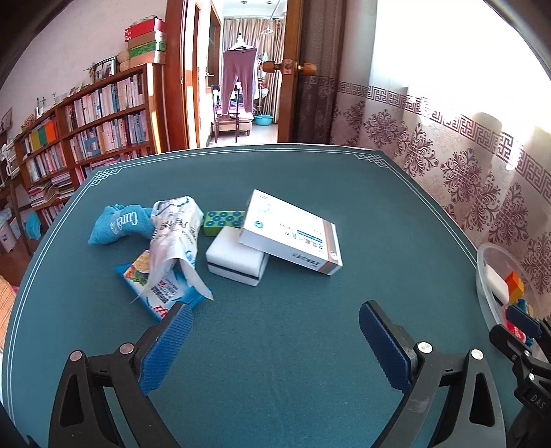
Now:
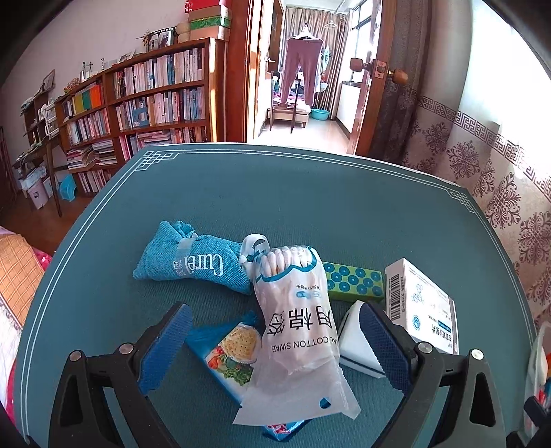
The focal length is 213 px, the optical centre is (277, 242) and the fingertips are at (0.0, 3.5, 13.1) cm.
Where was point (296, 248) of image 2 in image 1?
[178, 198]
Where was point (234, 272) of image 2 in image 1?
[144, 221]
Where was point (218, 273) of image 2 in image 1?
[134, 223]
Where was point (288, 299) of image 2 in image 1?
[163, 219]
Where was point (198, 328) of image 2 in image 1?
[126, 264]
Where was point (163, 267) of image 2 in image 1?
[105, 229]
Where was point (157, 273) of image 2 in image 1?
[102, 234]
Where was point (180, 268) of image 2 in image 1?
[114, 227]
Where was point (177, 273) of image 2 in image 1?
[113, 231]
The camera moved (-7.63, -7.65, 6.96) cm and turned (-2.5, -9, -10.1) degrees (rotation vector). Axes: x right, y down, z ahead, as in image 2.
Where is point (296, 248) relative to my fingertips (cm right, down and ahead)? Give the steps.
Match in image 1: (178, 198)
Lens distortion: too large to triangulate
Estimated depth ≈ 15.0 cm
Right of the camera = (x − centre x) × depth / focal length = (296 − 277) × 15.0 / 213 = 1.3 cm
Down from the camera = (y − centre y) × depth / focal length = (248 − 242) × 15.0 / 213 = 0.4 cm
Offset = (right, down, depth) − fingertips = (1.3, 0.4, 15.0) − (0.0, 3.5, 13.1) = (1.3, -3.1, 1.9) cm
If I closed now, would that point be between the fingertips? no
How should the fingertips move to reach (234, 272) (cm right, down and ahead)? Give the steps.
Match in image 1: (144, 221)
Lens distortion: too large to triangulate
Estimated depth ≈ 14.7 cm
Right of the camera = (x − centre x) × depth / focal length = (234 − 277) × 14.7 / 213 = -3.0 cm
Down from the camera = (y − centre y) × depth / focal length = (272 − 242) × 14.7 / 213 = 2.1 cm
Offset = (right, down, depth) − fingertips = (-3.0, 2.1, 14.7) − (0.0, 3.5, 13.1) = (-3.0, -1.4, 1.6) cm
If I closed now, would that point be between the fingertips? no
